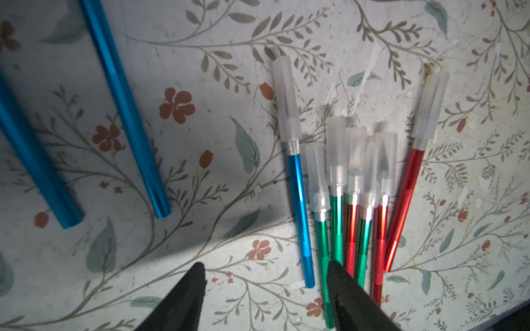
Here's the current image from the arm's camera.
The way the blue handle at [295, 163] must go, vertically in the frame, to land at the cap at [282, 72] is up.
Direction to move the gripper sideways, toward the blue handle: right.
